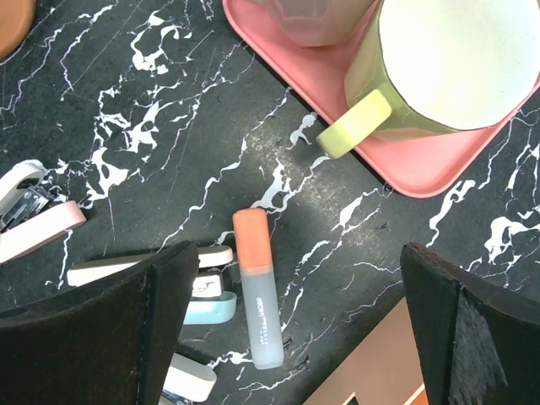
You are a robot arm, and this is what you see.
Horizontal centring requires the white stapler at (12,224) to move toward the right.
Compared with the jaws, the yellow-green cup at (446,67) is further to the right in the image.
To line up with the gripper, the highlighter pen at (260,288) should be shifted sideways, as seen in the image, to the right.
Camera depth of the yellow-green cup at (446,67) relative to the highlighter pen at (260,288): closer.
